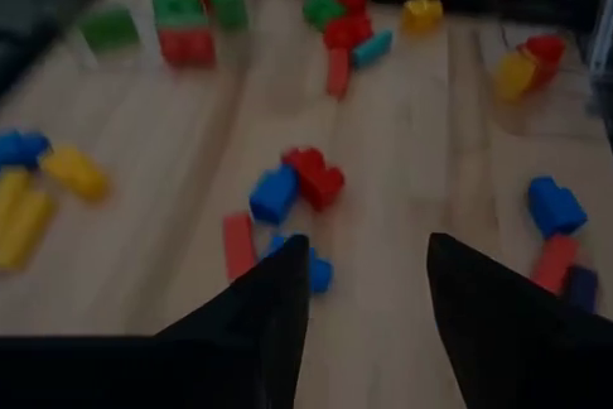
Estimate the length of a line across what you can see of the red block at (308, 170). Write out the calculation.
Actual size ≈ 6.7 cm
Opposite edges: (289, 151), (335, 197)
Size in pixels = √((335 - 289)² + (197 - 151)²) = 65 px
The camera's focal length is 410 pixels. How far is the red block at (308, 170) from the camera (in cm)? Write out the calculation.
Distance = focal length × actual size / size in pixels = 410 × 6.7 / 65 = 42.3 cm
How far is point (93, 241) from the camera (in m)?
0.377
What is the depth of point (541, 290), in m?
0.073
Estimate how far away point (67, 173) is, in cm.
38.5
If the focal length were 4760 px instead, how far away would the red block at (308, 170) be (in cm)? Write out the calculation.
Distance = focal length × actual size / size in pixels = 4760 × 6.7 / 65 = 490.6 cm
